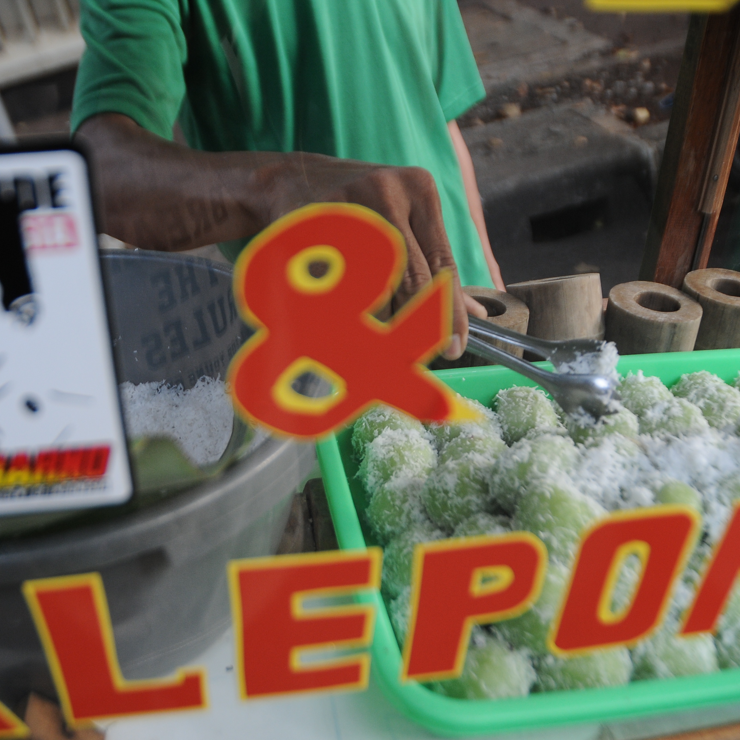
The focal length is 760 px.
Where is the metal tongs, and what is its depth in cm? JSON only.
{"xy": [552, 381], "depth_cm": 37.4}
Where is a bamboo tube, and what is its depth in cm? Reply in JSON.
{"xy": [730, 308], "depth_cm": 44.6}
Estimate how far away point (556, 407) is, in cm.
40.2
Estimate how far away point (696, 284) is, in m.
0.460
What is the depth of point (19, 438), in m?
0.207
